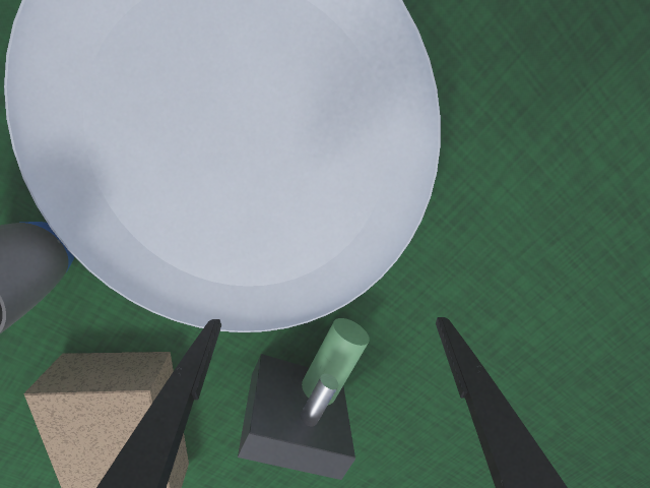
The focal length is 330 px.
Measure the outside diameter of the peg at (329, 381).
approximately 1.2 centimetres
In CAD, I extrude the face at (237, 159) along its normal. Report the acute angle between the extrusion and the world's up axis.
approximately 0°
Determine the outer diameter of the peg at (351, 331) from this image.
approximately 2.7 centimetres
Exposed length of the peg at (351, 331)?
approximately 5.5 centimetres
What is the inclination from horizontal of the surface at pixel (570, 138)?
approximately 0°
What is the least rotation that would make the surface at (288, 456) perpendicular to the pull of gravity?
approximately 0°
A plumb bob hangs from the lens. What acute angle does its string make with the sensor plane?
approximately 67°
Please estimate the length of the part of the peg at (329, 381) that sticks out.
approximately 3.2 centimetres
